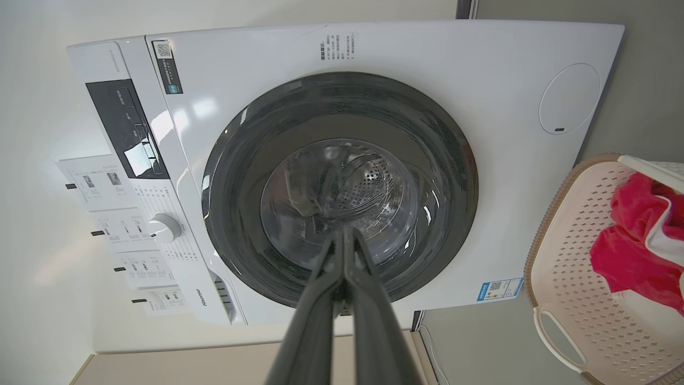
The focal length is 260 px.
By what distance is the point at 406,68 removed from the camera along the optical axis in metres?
0.35

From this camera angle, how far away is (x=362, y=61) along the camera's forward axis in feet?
1.13

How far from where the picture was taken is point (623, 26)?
32.5 centimetres

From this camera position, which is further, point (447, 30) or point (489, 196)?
point (489, 196)

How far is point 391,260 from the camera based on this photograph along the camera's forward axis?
54.9cm

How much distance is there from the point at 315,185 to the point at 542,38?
39.8 centimetres

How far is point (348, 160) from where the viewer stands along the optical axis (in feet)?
1.51

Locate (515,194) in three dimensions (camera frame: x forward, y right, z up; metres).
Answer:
(0.468, 0.315, -0.003)

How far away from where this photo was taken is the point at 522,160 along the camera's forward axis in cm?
43.0

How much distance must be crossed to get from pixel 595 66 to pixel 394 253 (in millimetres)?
442

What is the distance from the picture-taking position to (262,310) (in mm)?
603

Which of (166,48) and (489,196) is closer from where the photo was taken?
(166,48)

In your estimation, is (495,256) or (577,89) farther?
(495,256)

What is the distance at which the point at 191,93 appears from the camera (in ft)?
1.19

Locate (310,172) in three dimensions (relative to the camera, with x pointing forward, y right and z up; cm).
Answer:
(46.5, -5.5, 3.6)

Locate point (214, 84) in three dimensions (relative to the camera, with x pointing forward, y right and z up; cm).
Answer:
(35.8, -17.6, 15.0)

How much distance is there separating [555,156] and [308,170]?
421mm

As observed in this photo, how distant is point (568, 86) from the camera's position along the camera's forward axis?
370 millimetres

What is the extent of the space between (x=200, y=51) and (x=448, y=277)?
618 mm

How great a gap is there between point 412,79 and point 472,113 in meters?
0.11

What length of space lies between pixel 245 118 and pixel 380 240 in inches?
13.75
